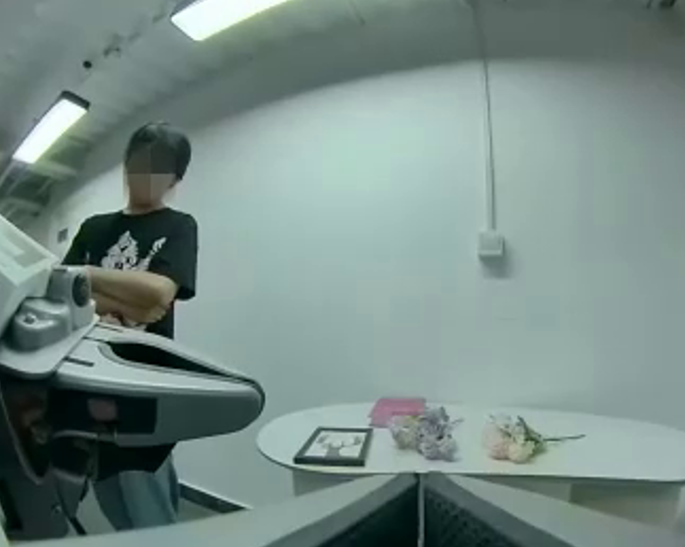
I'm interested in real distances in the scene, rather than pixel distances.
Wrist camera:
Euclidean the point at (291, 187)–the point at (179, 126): 1.17 m
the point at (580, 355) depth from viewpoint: 0.86 m
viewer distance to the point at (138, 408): 0.13 m
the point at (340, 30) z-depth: 1.58 m
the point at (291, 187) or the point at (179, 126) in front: The point at (291, 187)
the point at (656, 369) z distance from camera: 0.72 m
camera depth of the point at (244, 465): 1.48 m
